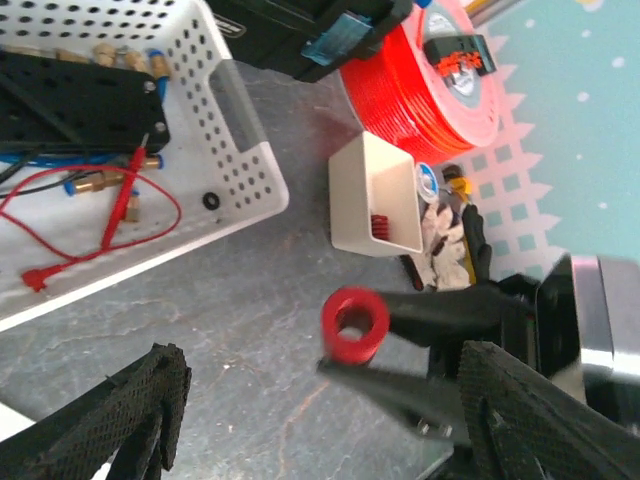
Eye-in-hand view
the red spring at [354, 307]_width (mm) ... 29
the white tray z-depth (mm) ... 407
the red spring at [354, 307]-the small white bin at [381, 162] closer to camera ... red spring
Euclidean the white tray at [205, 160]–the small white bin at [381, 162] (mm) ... 256
